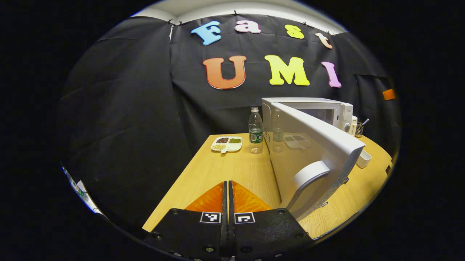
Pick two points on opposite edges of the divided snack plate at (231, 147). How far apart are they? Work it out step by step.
True size ≈ 15.6 cm
Opposite edges: (211, 144), (241, 144)
Apparent size = 241 − 211 = 30 px
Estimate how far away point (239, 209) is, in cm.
7.8
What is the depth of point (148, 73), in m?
0.517
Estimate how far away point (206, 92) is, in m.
0.755
